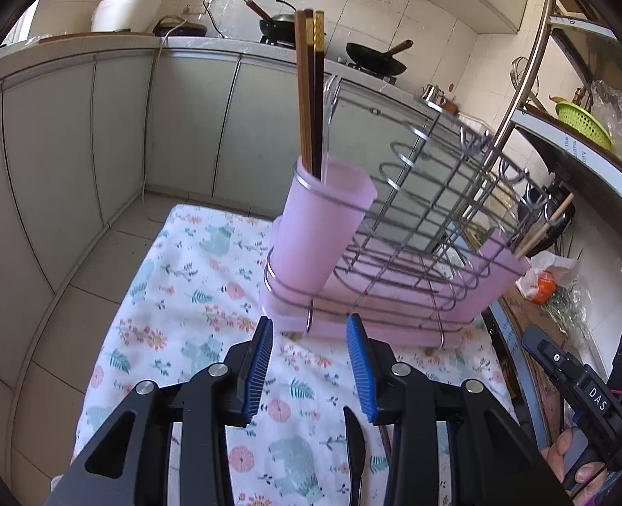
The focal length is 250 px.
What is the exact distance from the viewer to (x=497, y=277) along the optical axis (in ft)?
0.700

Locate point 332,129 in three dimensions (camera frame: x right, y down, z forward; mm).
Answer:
(84, -491, 918)

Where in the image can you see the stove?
(389, 79)

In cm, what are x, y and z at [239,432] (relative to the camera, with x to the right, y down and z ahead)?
(-5.9, 14.6, 16.2)

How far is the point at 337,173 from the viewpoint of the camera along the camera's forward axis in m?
0.187

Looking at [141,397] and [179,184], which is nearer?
[141,397]

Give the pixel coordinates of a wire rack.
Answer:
(423, 217)

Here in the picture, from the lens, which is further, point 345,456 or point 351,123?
point 351,123

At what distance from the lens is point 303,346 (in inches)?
9.71

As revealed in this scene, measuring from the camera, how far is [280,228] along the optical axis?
202 millimetres

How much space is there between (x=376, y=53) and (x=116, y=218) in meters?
1.347

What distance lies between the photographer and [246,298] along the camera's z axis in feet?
0.867

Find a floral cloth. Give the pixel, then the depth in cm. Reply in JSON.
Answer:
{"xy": [178, 299], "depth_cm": 23.1}

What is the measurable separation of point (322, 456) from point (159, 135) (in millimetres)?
1199

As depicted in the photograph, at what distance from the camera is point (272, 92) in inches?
31.96

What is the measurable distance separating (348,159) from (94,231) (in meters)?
1.084

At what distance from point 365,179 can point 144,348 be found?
9.51 inches

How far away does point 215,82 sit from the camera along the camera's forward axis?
2.487 feet

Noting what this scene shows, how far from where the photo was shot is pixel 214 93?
78.9 centimetres

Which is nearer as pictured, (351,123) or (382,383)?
(382,383)
